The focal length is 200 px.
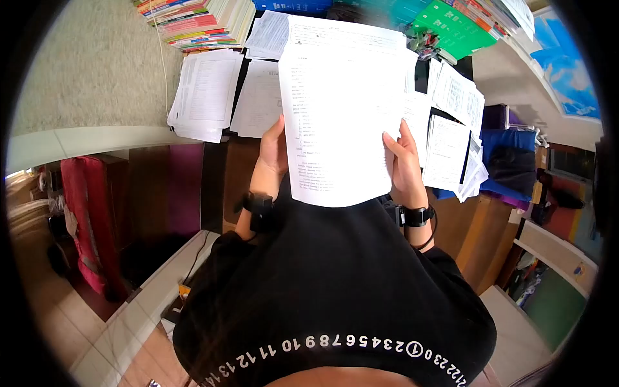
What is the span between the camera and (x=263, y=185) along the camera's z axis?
0.367 m

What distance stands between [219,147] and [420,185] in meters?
1.481

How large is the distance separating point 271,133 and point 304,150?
6.4cm

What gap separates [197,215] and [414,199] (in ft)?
5.561

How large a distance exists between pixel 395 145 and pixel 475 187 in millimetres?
1178

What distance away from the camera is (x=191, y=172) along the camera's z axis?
1471 mm

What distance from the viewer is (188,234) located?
1545 mm

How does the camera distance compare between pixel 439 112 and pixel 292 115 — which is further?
pixel 439 112

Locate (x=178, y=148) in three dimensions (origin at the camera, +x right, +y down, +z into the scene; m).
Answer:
(-1.128, -0.340, 1.449)

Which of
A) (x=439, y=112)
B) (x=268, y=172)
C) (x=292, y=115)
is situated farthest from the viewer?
(x=439, y=112)

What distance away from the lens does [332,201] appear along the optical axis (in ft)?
1.011

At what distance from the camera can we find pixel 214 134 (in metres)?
0.658

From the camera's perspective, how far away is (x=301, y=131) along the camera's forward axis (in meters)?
0.269

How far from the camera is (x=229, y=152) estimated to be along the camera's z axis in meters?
1.440

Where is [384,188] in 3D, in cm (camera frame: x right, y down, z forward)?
(14.5, 0.2, 35.1)

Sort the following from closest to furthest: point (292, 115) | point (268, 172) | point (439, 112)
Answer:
point (292, 115) → point (268, 172) → point (439, 112)

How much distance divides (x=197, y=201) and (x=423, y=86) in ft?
5.716

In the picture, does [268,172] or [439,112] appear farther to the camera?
[439,112]

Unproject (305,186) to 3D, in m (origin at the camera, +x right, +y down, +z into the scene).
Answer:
(-0.002, -0.002, 0.309)

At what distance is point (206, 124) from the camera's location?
0.639 meters

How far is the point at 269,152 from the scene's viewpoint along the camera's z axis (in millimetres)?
328

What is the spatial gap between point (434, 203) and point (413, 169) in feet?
4.833
